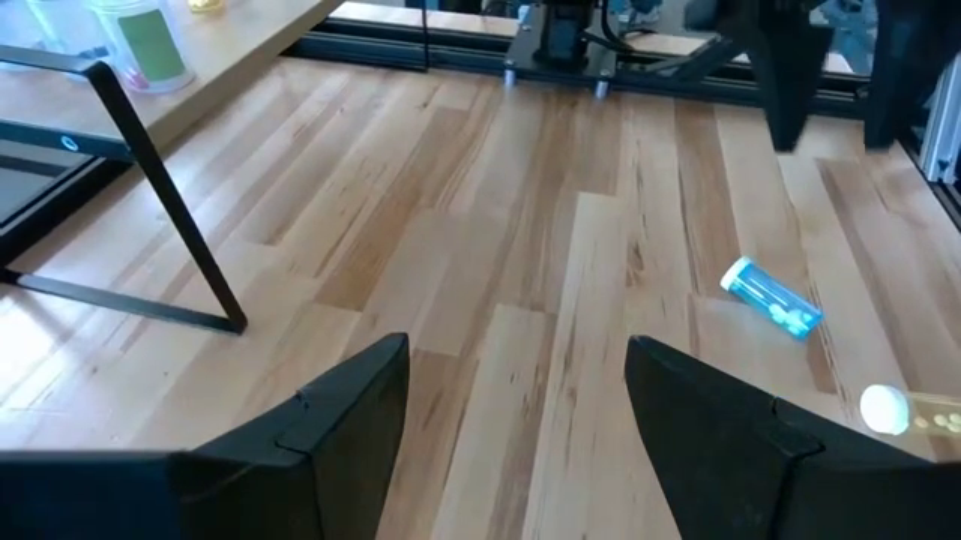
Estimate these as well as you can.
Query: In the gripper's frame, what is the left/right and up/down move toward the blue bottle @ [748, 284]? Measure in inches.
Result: 6.7 inches right; 2.5 inches down
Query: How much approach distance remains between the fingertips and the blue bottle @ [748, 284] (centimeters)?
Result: 21.4 centimeters
